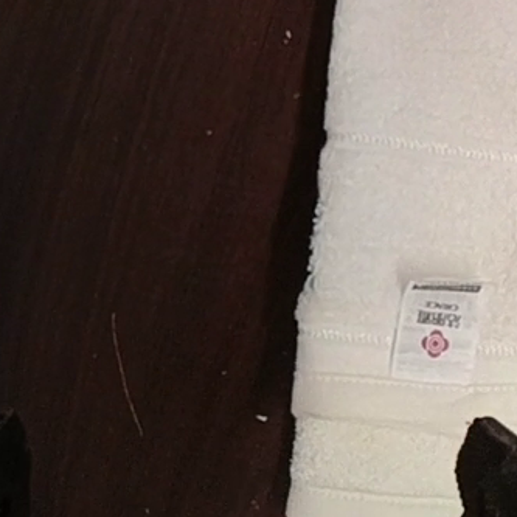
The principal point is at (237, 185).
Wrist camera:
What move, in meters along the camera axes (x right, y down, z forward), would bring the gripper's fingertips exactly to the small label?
[0.068, 0.000, 0.076]
